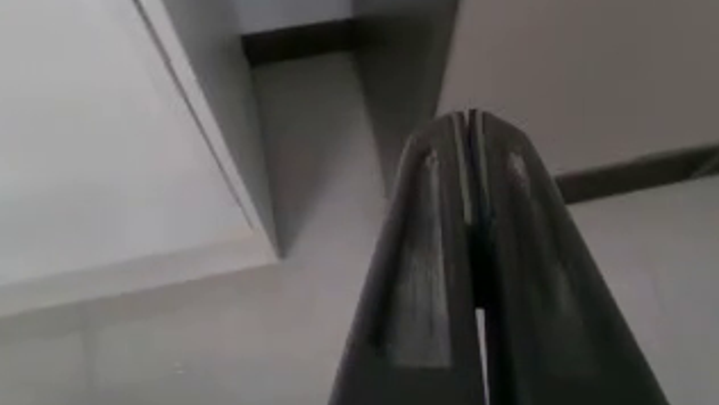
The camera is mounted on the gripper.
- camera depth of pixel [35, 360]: 105 cm.
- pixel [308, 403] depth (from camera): 104 cm.
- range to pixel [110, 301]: 106 cm.
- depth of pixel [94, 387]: 105 cm.
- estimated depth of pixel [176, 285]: 107 cm.
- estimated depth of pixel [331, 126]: 115 cm.
